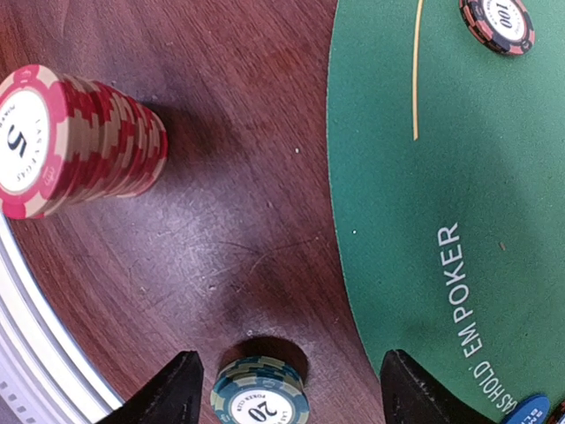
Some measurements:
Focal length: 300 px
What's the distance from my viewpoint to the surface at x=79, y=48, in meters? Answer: approximately 0.108 metres
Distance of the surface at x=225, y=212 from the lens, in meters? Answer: approximately 0.115 metres
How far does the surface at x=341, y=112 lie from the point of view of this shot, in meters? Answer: approximately 0.109 metres
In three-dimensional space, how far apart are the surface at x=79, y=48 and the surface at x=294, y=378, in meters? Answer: approximately 0.185 metres
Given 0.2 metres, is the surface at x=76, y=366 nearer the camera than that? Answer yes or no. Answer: yes
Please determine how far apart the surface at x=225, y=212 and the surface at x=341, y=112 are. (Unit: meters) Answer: approximately 0.059 metres
